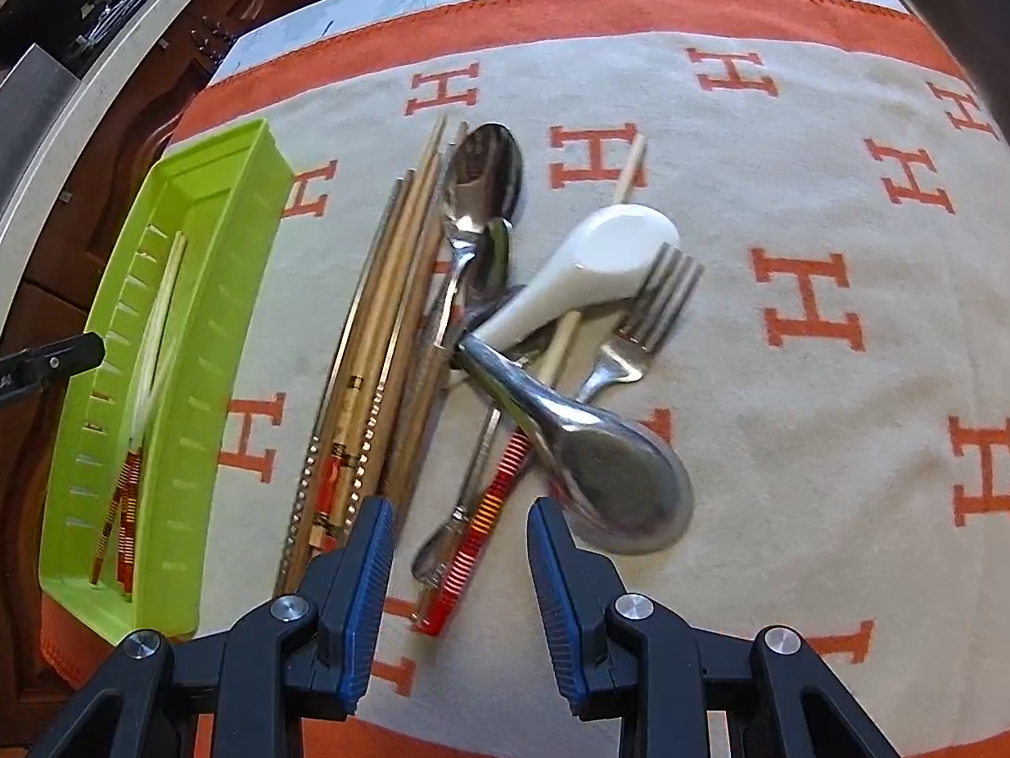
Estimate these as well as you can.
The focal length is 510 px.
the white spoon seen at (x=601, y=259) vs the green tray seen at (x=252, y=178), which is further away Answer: green tray
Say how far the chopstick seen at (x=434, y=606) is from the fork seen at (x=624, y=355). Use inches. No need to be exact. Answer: 5
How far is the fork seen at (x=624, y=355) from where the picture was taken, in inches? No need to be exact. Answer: 7
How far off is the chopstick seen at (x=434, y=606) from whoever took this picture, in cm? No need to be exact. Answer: 17
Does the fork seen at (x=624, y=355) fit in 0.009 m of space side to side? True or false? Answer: false
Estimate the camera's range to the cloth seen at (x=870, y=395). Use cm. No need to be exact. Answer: 15
